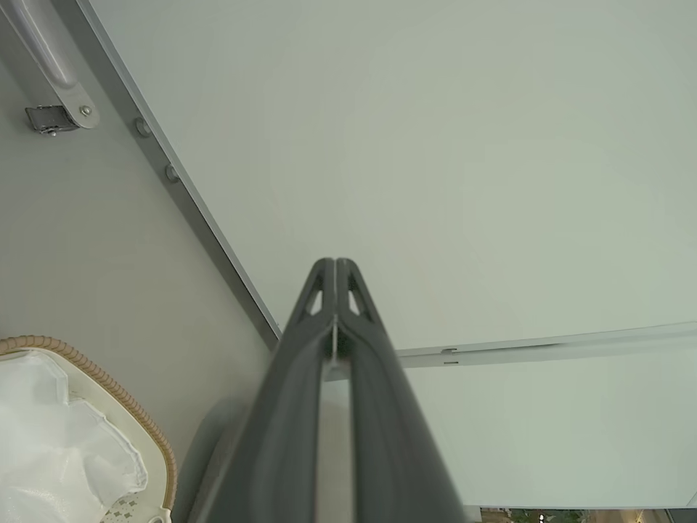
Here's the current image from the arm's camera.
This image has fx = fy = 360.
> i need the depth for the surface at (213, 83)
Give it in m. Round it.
Its depth is about 0.53 metres.
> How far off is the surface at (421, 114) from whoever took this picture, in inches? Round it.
I'd estimate 21 inches.
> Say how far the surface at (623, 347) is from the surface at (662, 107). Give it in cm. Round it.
That's roughly 55 centimetres.
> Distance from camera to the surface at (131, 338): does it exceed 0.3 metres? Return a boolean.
true
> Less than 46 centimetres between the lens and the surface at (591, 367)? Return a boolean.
false
